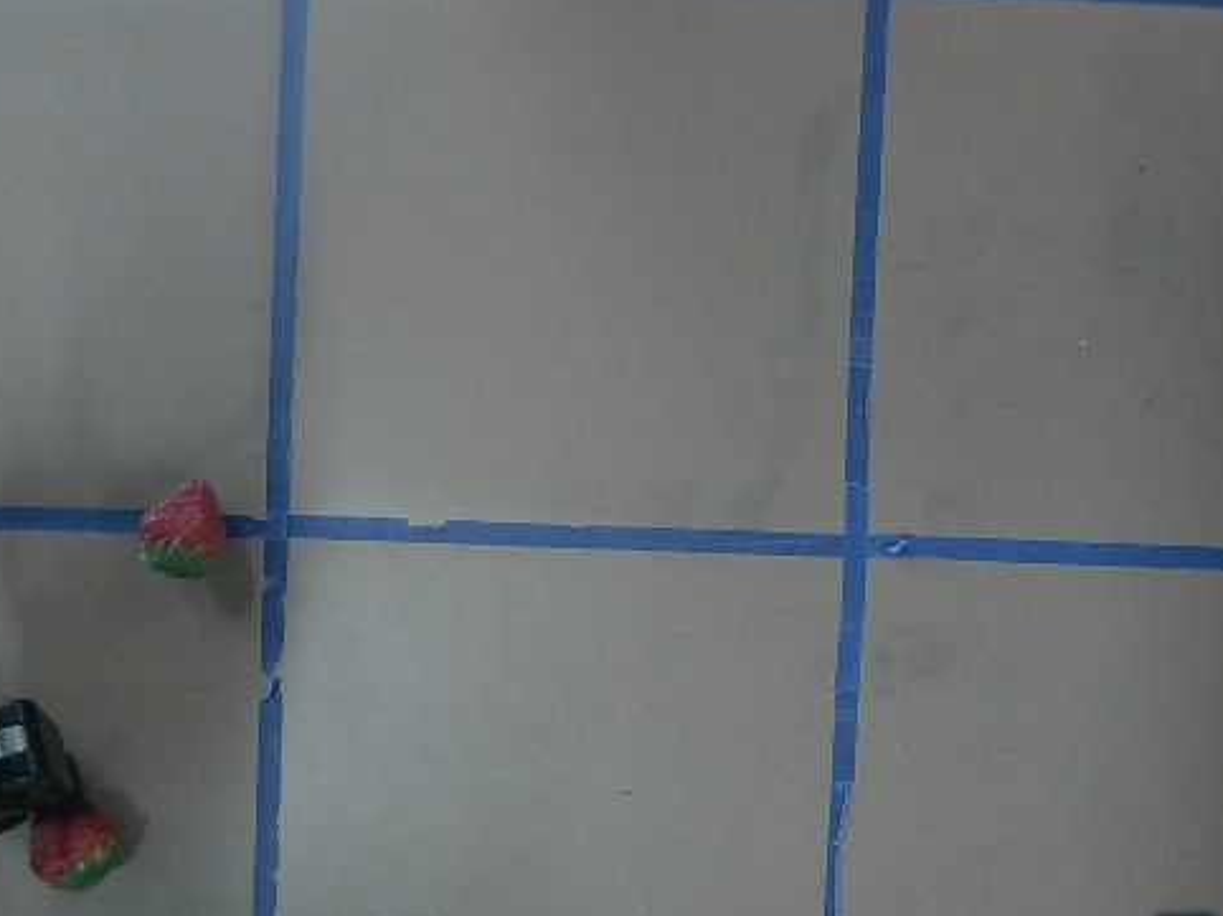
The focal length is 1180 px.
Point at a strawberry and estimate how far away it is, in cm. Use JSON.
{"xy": [181, 539], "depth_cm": 47.1}
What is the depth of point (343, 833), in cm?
49.8
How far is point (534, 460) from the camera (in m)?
0.496
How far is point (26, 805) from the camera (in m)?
0.433
